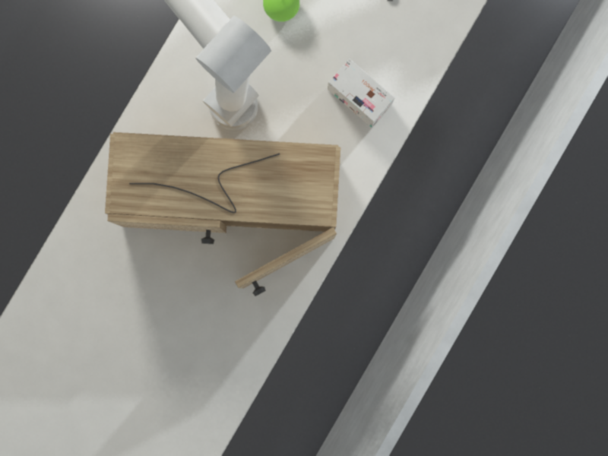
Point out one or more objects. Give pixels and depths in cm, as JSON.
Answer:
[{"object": "box", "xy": [360, 93], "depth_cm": 225.0}]

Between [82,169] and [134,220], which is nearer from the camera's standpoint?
[134,220]

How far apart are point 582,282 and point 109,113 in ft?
4.490

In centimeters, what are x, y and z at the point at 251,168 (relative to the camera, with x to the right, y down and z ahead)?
(-9.9, -11.3, 213.1)

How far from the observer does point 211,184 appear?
2129 millimetres

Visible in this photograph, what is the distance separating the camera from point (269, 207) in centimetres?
212.7

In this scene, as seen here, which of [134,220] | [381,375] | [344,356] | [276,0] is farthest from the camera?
[344,356]

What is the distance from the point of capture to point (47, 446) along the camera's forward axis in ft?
7.506

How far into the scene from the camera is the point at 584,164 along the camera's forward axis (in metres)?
3.061

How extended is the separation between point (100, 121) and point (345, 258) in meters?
0.766

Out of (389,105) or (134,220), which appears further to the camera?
(389,105)

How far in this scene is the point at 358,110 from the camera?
7.447ft

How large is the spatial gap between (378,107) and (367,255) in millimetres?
859

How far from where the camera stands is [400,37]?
2.338m

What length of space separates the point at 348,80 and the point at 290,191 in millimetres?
282

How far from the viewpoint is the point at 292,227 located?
7.562ft

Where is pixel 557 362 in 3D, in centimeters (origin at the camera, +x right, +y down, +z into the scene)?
(68.4, 36.2, 302.8)

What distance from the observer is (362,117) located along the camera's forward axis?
2.298 meters
